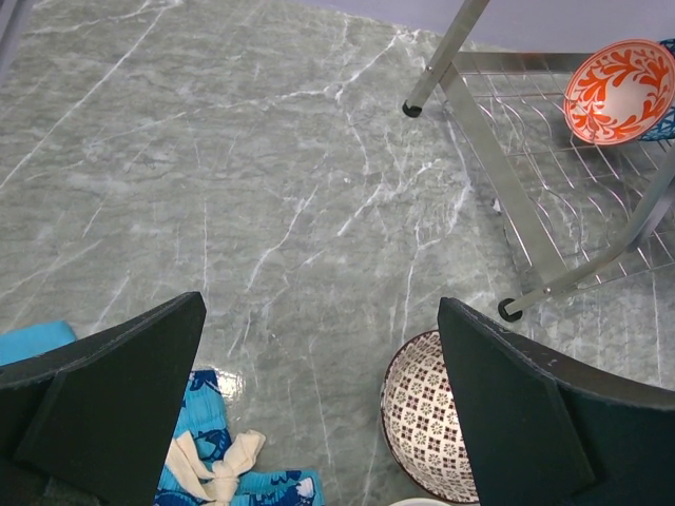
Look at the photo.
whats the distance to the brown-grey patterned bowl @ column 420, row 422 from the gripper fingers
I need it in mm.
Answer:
approx 228mm
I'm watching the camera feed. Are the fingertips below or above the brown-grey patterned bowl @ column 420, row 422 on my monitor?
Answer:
above
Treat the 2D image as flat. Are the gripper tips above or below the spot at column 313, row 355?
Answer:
above
